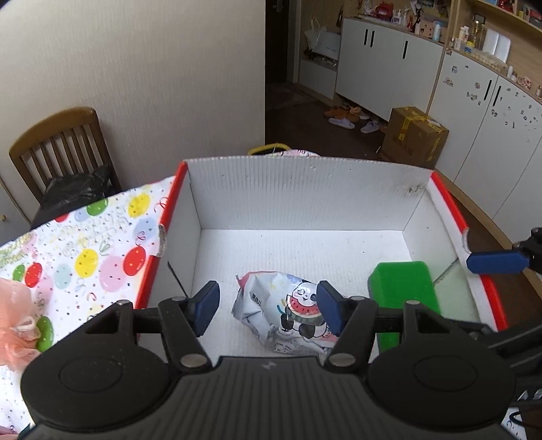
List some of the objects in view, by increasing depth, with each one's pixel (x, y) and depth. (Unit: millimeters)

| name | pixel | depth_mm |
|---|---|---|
| white snack bag | [280, 309] | 222 |
| green block | [390, 284] | 231 |
| white open box | [315, 219] | 300 |
| white cabinet | [464, 91] | 1065 |
| white cabinet | [416, 71] | 1316 |
| brown cardboard box | [412, 137] | 1363 |
| slipper | [372, 126] | 1979 |
| slipper | [344, 122] | 1997 |
| white paper bag | [312, 35] | 2085 |
| slipper | [334, 111] | 2114 |

